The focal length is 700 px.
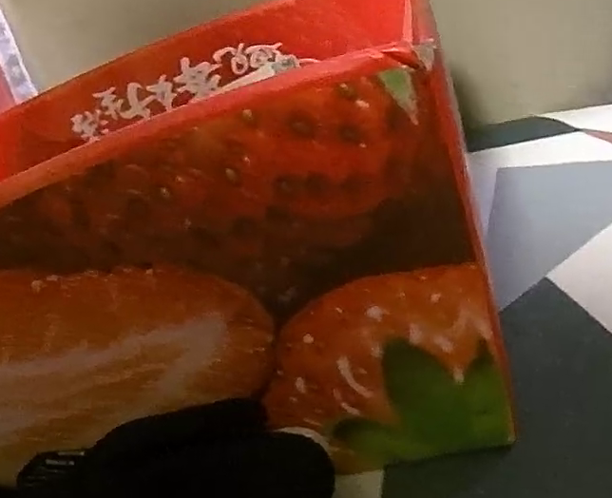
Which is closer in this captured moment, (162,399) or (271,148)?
(271,148)

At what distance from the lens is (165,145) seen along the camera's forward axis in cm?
17.6

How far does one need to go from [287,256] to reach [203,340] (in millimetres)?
38

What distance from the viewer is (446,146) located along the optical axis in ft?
0.557

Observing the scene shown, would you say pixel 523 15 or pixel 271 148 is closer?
pixel 271 148

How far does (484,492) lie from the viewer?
201mm

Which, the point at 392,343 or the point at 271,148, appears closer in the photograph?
the point at 271,148

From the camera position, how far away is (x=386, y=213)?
7.06 inches

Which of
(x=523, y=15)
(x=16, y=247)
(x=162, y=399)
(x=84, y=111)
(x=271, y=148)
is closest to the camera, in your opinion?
(x=271, y=148)

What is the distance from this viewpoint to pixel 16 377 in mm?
219

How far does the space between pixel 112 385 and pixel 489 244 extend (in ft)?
0.636

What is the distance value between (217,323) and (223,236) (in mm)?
28

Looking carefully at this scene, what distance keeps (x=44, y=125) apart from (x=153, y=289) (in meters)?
0.270

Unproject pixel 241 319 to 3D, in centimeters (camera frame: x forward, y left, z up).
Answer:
(19.9, 1.8, -2.0)

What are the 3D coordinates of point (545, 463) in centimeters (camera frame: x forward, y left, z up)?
(20.2, -7.3, -6.4)

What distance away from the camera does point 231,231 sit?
0.186 m

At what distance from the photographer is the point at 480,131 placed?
479mm

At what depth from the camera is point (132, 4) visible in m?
0.453

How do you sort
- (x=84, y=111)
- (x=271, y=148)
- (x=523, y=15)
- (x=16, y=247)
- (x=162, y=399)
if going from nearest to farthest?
(x=271, y=148), (x=16, y=247), (x=162, y=399), (x=84, y=111), (x=523, y=15)

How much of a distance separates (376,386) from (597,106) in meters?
0.354

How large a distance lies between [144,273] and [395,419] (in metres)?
0.087

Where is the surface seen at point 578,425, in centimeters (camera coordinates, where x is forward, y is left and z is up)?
(21.1, -8.7, -5.4)

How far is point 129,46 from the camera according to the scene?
0.480m
